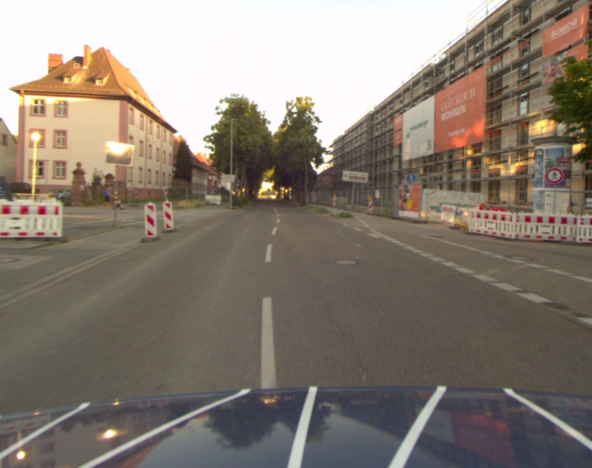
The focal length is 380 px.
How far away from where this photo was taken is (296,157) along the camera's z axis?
184 feet

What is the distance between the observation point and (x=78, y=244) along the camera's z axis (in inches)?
480

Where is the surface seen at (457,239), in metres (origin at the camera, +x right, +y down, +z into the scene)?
(6.69, 0.21, 15.43)

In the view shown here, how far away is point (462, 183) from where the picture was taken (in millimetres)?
34318

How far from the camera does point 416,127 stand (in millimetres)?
41718

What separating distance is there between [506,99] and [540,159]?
46.2ft

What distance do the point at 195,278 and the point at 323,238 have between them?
7.58 metres

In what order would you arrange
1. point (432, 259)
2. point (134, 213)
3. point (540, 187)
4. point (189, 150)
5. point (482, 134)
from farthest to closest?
point (189, 150), point (482, 134), point (134, 213), point (540, 187), point (432, 259)

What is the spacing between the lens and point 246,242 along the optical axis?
13042 mm

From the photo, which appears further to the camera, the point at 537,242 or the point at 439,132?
the point at 439,132

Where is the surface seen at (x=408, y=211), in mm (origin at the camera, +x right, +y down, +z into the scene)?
(6931, -1411, 22720)

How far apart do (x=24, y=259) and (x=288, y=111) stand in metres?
52.8

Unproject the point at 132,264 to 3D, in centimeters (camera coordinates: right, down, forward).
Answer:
(-384, 69, 934)

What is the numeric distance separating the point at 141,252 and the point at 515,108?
27436 millimetres

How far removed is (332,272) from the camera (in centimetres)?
827

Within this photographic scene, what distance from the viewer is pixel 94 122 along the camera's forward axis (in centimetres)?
4109

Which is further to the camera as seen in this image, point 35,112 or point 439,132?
point 35,112

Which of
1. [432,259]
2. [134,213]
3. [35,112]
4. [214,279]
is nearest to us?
[214,279]

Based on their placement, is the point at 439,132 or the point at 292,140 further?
the point at 292,140

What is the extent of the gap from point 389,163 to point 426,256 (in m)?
47.3

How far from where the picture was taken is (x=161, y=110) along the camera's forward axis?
57.7 metres

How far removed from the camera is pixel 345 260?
9881mm

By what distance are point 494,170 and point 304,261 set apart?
26.1m
